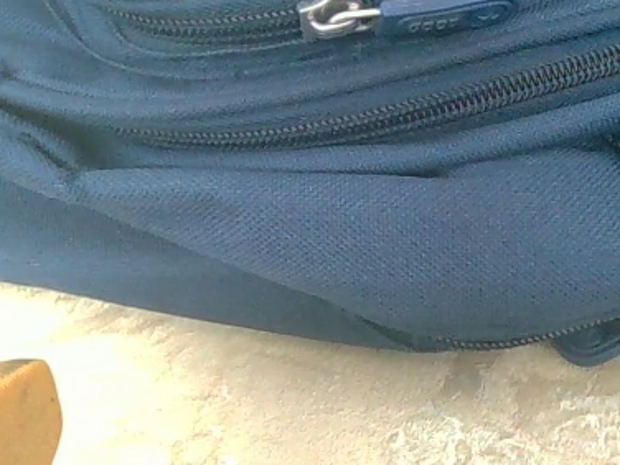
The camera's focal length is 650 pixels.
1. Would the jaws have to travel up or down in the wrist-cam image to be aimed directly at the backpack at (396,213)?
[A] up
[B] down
[A] up
